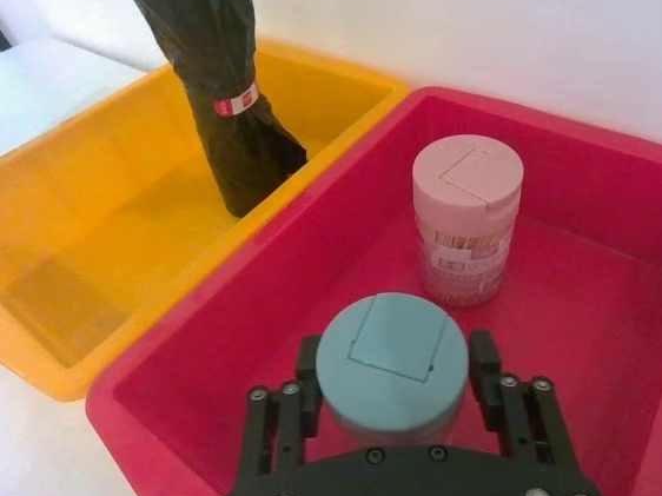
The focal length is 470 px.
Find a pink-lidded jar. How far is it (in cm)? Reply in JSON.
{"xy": [467, 215], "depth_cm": 19.8}
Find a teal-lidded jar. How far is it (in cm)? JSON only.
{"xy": [386, 362], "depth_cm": 15.0}
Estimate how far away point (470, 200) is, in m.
0.197
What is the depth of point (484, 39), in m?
0.260
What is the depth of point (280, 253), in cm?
21.8
